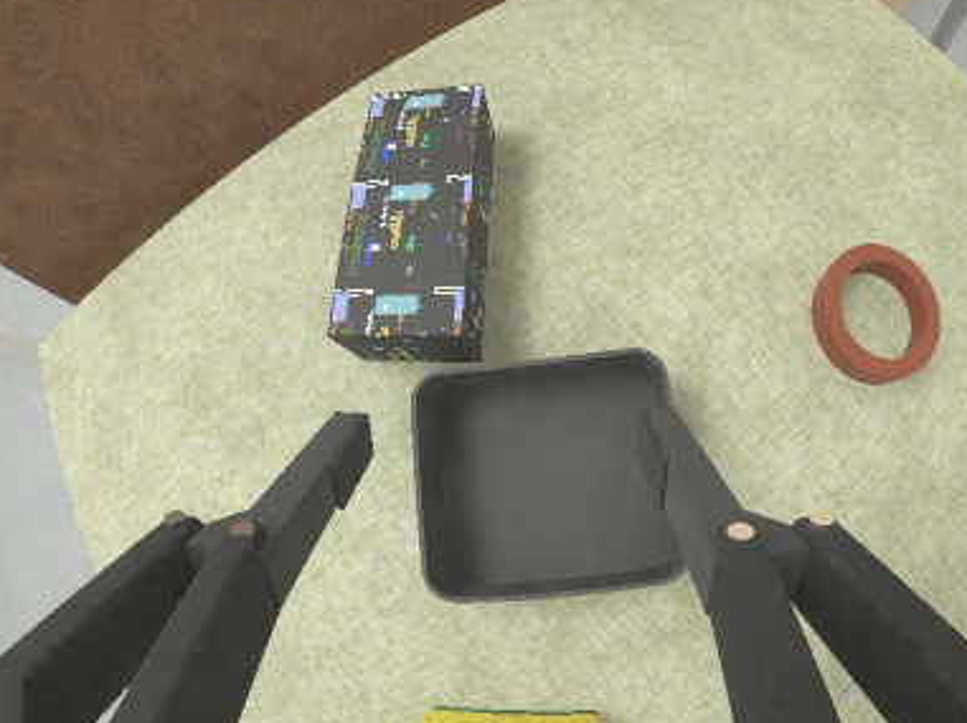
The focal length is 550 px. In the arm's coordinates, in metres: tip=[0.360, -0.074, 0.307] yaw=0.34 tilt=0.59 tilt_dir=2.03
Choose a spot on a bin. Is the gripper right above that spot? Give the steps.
Bin: at (539, 478)
Spot straight below the gripper: (554, 471)
Gap right in the image ~ -0.010 m
Gap up in the image ~ -0.004 m
Image right, in the arm's axes = (cos(yaw), sin(yaw)) = (cos(0.34), sin(0.34)) = (0.943, 0.333)
Image up, in the arm's axes = (-sin(yaw), cos(yaw)) = (-0.333, 0.943)
Move = gap right * image right + gap up * image up = -0.010 * (0.943, 0.333) + (-0.004) * (-0.333, 0.943) = (-0.008, -0.007) m
Goal = tip + move = (0.360, -0.074) + (-0.008, -0.007) = (0.352, -0.081) m
Distance to move = sqrt((-0.008)**2 + (-0.007)**2) = 0.011 m
Lined up (within 0.02 m)? 0.011 < 0.02, so yes
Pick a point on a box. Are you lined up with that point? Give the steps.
Box: at (417, 229)
Spot straight below the gripper: (554, 471)
Gap right in the image ~ -0.080 m
Gap up in the image ~ 0.150 m
Image right, in the arm's axes = (cos(yaw), sin(yaw)) = (cos(0.34), sin(0.34)) = (0.943, 0.333)
Image up, in the arm's axes = (-sin(yaw), cos(yaw)) = (-0.333, 0.943)
Move = gap right * image right + gap up * image up = -0.080 * (0.943, 0.333) + 0.150 * (-0.333, 0.943) = (-0.125, 0.115) m
Goal = tip + move = (0.360, -0.074) + (-0.125, 0.115) = (0.235, 0.041) m
Distance to move = sqrt((-0.125)**2 + 0.115**2) = 0.170 m
Lined up (within 0.02 m)? 0.170 >= 0.02, so no
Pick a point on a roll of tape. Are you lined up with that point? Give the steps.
Roll of tape: at (904, 287)
Spot straight below the gripper: (554, 471)
Gap right in the image ~ 0.277 m
Gap up in the image ~ 0.112 m
Image right, in the arm's axes = (cos(yaw), sin(yaw)) = (cos(0.34), sin(0.34)) = (0.943, 0.333)
Image up, in the arm's axes = (-sin(yaw), cos(yaw)) = (-0.333, 0.943)
Move = gap right * image right + gap up * image up = 0.277 * (0.943, 0.333) + 0.112 * (-0.333, 0.943) = (0.224, 0.198) m
Goal = tip + move = (0.360, -0.074) + (0.224, 0.198) = (0.584, 0.124) m
Distance to move = sqrt(0.224**2 + 0.198**2) = 0.299 m
Lined up (within 0.02 m)? 0.299 >= 0.02, so no
